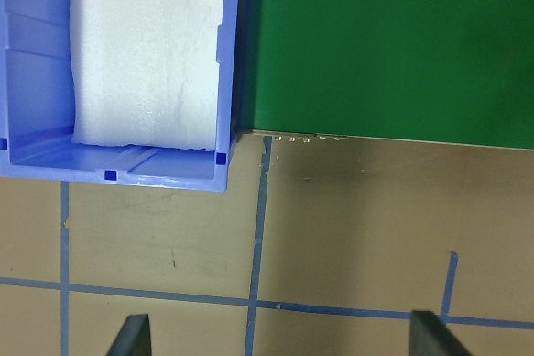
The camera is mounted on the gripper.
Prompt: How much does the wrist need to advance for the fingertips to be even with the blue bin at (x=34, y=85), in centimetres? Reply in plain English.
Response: For the fingertips to be even with the blue bin at (x=34, y=85), the arm must advance 24.9 cm.

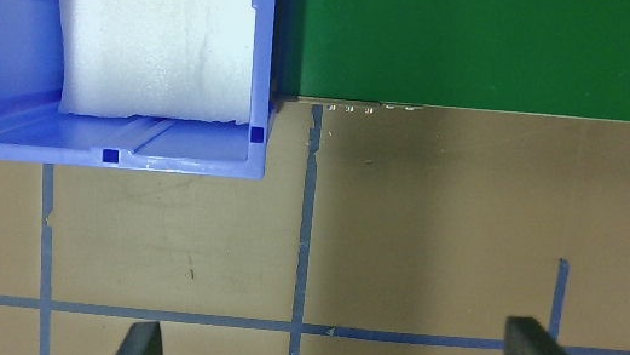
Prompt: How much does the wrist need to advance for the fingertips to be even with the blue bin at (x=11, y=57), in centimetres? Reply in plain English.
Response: For the fingertips to be even with the blue bin at (x=11, y=57), the arm must advance 25.0 cm.

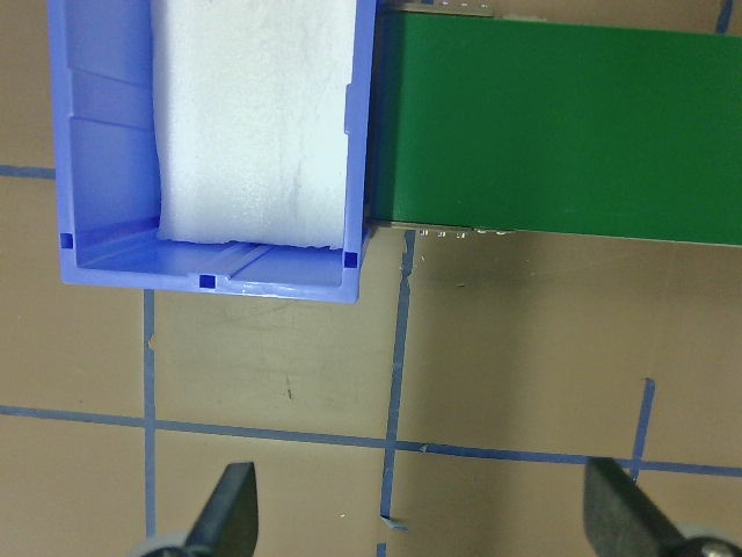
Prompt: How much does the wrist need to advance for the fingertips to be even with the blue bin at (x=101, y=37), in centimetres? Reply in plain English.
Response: For the fingertips to be even with the blue bin at (x=101, y=37), the arm must advance 23.1 cm.

